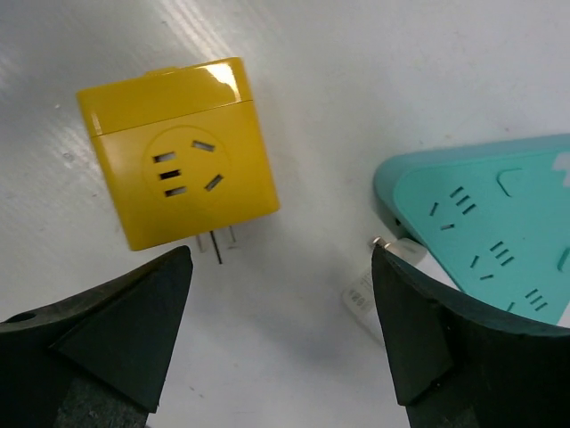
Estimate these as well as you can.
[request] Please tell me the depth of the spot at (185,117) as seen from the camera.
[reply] around 122 millimetres
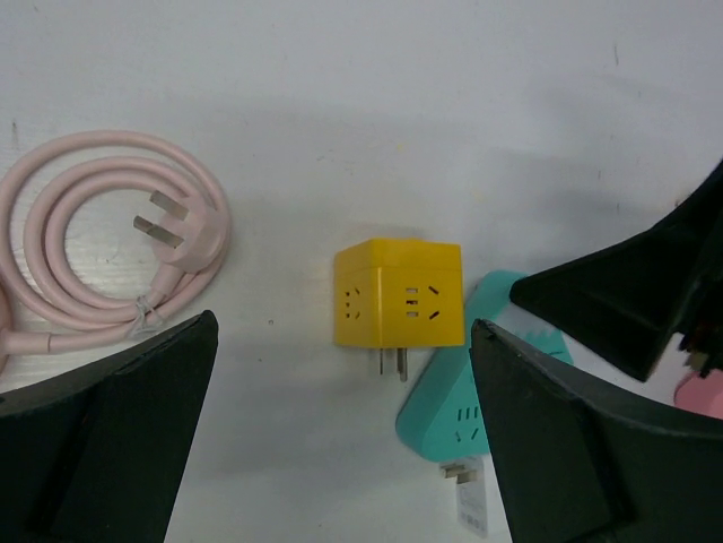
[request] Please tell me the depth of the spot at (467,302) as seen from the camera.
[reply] around 327 millimetres
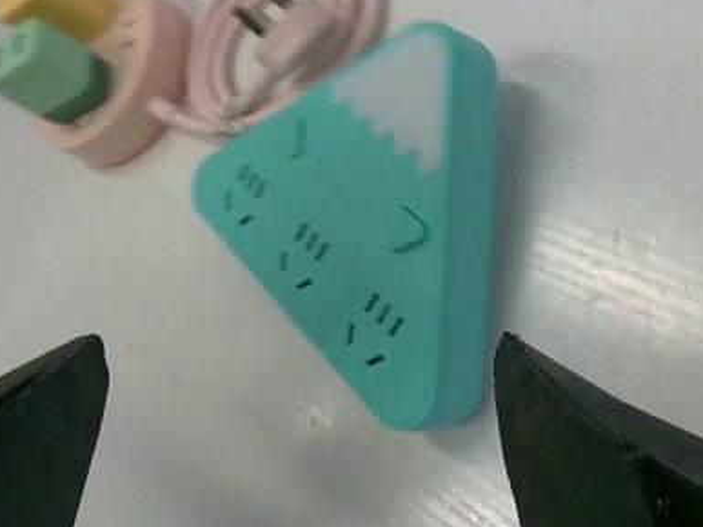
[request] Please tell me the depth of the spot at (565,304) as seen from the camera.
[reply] around 242 millimetres
